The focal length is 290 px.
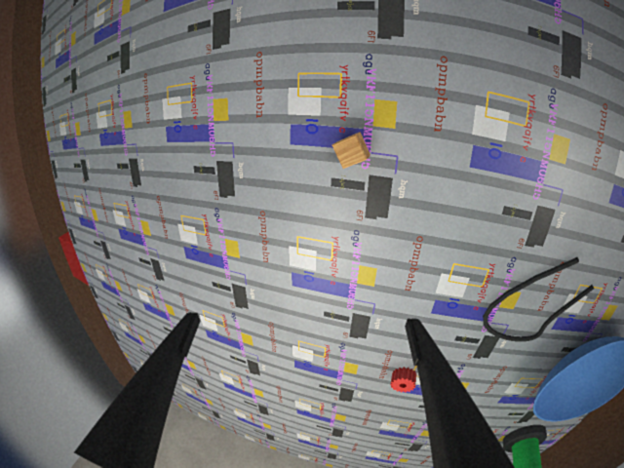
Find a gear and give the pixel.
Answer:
(404, 379)

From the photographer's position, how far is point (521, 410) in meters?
0.313

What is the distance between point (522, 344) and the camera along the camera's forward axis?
26.7 cm

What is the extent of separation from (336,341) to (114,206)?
1.324 feet

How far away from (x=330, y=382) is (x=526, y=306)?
0.298 metres

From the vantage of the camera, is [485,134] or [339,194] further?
[339,194]

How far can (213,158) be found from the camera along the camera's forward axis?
0.959 ft

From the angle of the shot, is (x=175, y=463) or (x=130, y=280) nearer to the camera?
(x=130, y=280)

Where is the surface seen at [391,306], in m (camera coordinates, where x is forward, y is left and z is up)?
(0.302, -0.088, -0.080)

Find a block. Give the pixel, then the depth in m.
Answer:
[351,150], 0.222 m

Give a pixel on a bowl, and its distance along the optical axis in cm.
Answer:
[587, 378], 24.5 cm

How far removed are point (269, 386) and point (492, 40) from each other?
571 millimetres

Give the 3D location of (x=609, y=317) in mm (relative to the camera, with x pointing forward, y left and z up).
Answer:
(207, -373, -105)

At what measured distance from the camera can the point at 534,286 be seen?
9.21 inches

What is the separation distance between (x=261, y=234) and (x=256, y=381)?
31.3 cm

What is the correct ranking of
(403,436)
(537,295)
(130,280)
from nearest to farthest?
(537,295), (403,436), (130,280)

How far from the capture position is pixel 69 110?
34.4 cm

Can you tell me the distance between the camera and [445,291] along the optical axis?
10.72 inches

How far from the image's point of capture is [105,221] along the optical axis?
42.1 cm

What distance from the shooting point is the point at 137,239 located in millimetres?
403
